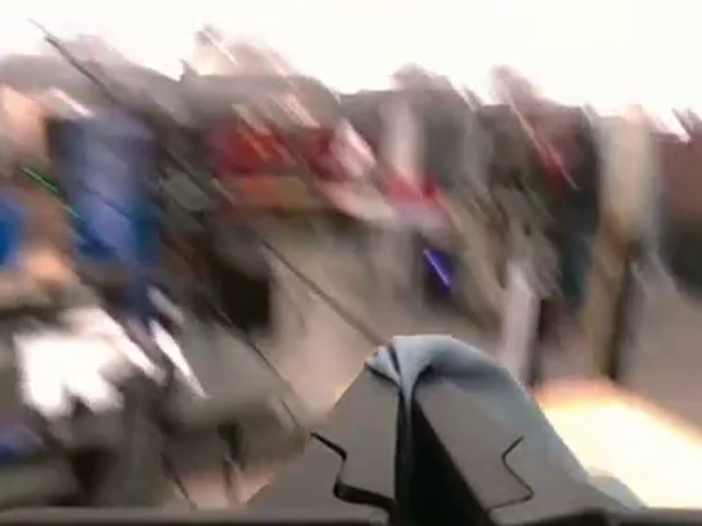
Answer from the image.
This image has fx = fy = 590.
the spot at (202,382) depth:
1258 millimeters
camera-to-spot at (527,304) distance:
2661 millimeters
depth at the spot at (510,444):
72 millimeters
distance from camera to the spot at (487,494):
61 millimeters
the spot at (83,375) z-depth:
990 millimeters
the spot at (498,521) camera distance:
57 millimeters
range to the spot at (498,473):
65 millimeters
